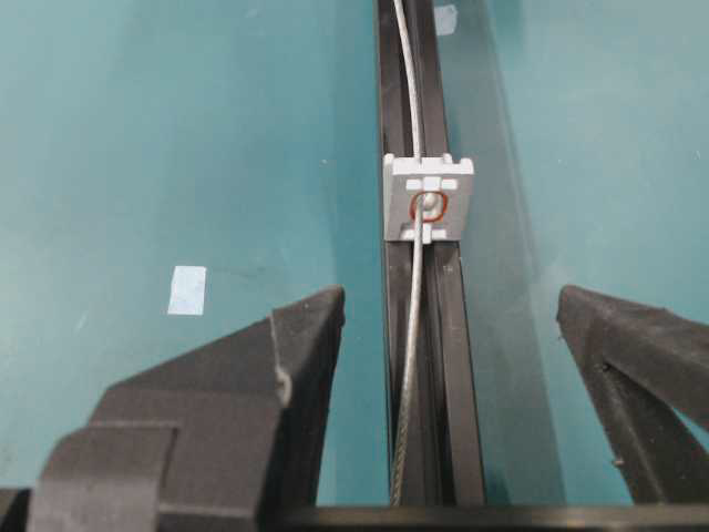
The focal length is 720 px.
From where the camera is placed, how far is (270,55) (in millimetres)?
282

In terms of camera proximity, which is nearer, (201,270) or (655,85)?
(201,270)

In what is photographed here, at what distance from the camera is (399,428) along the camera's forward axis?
16.0 centimetres

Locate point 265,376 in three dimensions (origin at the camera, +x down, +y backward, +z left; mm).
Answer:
(12, -83, 10)

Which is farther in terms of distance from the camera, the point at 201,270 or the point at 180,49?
the point at 180,49

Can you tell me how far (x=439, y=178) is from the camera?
6.57 inches

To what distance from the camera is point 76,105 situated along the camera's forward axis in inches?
10.45

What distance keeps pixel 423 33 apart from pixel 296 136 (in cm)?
5.7

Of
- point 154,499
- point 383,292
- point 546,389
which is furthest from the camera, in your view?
point 546,389

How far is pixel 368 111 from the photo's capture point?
10.44 inches

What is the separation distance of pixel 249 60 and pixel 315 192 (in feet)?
0.24

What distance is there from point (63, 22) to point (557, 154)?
202 mm

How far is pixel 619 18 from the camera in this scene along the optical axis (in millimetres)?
297

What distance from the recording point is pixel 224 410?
7.3 cm

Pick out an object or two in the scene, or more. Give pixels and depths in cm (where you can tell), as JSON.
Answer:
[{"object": "metal fitting", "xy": [429, 198], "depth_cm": 17.2}, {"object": "wire", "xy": [414, 289]}]

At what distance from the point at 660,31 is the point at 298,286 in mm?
189

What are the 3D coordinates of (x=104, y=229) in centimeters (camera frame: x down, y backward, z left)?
(-1.5, -23.4, 8.0)

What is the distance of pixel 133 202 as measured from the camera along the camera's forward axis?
0.788 feet
